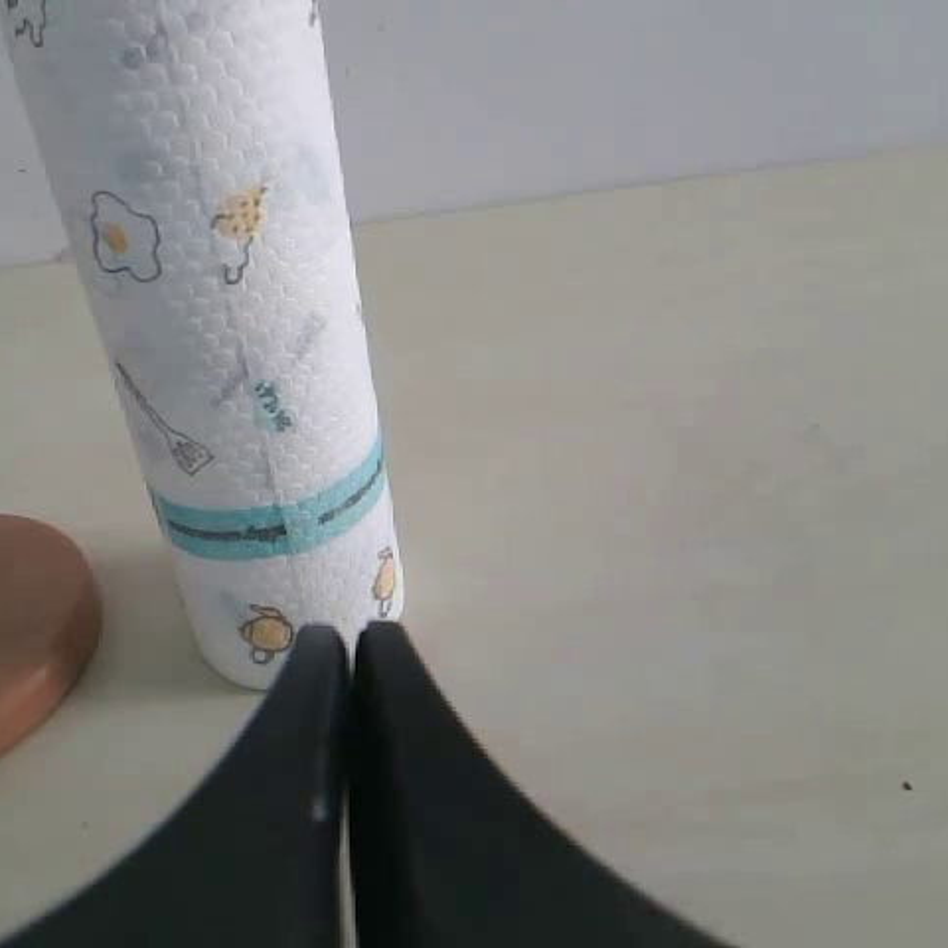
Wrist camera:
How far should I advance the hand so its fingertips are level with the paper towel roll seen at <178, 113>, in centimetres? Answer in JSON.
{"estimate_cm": 14.6}
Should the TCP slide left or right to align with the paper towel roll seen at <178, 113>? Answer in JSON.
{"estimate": "left"}
